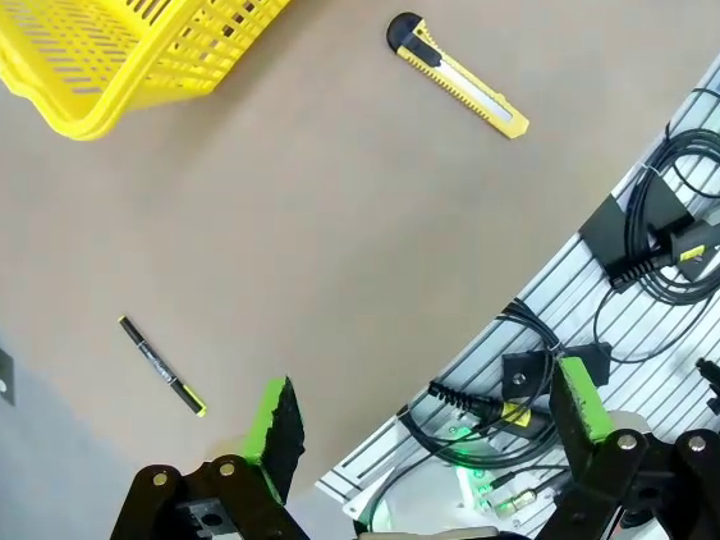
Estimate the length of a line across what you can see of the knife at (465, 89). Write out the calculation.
Physical size ≈ 14.5 cm
Opposite edges: (391, 19), (516, 138)
Size in pixels = sqrt((516 - 391)^2 + (138 - 19)^2) = 173 px
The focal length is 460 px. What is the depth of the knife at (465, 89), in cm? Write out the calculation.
Depth = focal length * physical size / size in pixels = 460 * 14.5 / 173 = 38.6 cm
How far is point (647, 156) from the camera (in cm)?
52.7
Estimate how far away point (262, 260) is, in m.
0.410
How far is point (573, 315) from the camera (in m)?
0.563
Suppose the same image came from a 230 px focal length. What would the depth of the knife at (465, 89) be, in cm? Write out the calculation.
Depth = focal length * physical size / size in pixels = 230 * 14.5 / 173 = 19.3 cm
